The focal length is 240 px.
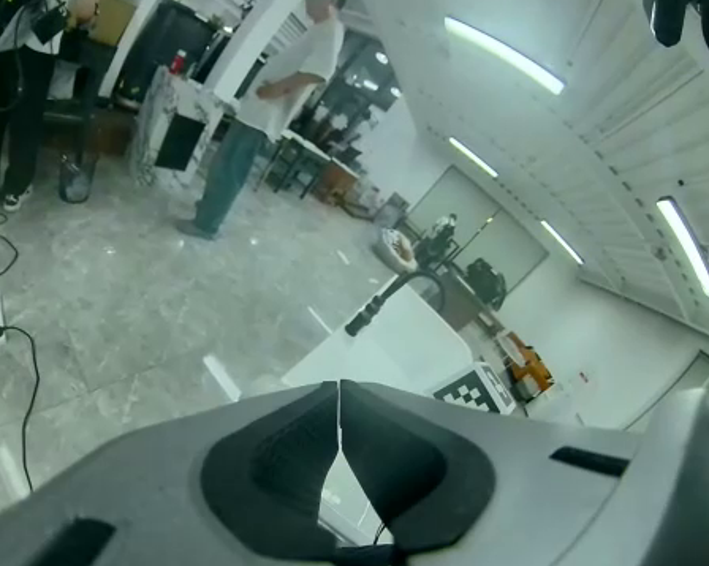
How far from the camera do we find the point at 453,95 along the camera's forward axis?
3.110 meters

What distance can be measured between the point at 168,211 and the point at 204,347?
3.521ft

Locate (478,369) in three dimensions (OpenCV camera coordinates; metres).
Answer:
(0.131, 0.091, 0.236)

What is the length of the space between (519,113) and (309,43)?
9.749 ft

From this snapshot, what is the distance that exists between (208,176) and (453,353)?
1957 millimetres

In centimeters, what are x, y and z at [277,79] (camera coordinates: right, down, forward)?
(-38.2, -106.2, 96.6)

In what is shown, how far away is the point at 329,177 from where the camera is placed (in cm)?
403.0

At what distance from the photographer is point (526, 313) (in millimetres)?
4664

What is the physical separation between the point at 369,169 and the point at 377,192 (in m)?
0.543

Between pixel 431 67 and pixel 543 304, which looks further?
pixel 543 304

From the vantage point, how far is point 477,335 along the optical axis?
4.561 m

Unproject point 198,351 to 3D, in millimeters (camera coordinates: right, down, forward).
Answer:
(-676, 314, 914)

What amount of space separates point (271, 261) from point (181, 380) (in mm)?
1162

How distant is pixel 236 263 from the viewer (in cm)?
149.5

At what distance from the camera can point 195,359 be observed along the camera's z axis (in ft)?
2.892

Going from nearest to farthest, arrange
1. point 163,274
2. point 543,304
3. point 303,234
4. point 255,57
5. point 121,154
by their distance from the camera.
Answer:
point 163,274 → point 121,154 → point 255,57 → point 303,234 → point 543,304

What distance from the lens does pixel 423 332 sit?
1.584 m

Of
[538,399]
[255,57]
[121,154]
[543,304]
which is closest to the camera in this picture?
[121,154]

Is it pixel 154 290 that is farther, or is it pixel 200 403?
pixel 154 290

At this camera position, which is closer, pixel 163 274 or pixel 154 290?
pixel 154 290

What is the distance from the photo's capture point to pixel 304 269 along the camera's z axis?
80.70 inches

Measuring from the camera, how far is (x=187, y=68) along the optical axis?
114.8 centimetres

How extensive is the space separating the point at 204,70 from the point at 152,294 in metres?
2.367
